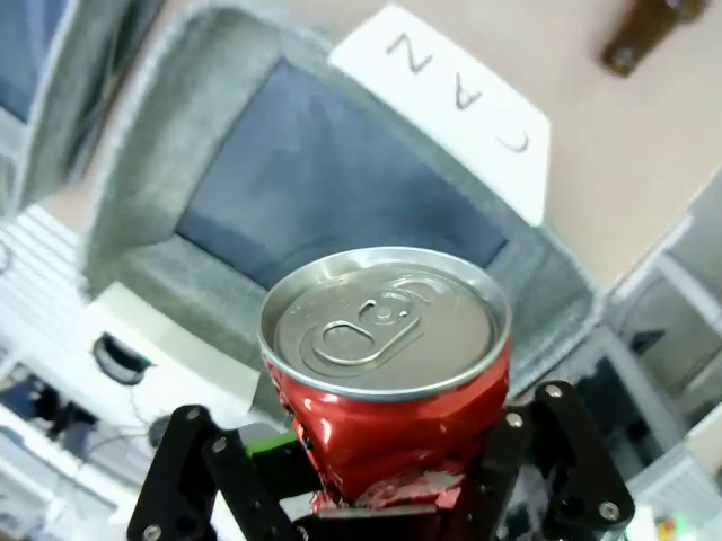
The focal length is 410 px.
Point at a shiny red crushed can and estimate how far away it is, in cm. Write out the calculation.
Position in the image: (387, 346)
Edge pixels: (281, 398), (509, 326)
Size in the image = √((509 − 281)² + (398 − 326)²) = 239 px
True size ≈ 6.7 cm
Distance = focal length × true size ÷ size in the image = 410 × 6.7 ÷ 239 = 11.5 cm
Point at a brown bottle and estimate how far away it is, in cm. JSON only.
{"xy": [650, 19], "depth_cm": 18.7}
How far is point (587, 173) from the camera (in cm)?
28.2
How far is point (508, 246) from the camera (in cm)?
30.3
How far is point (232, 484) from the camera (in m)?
0.087
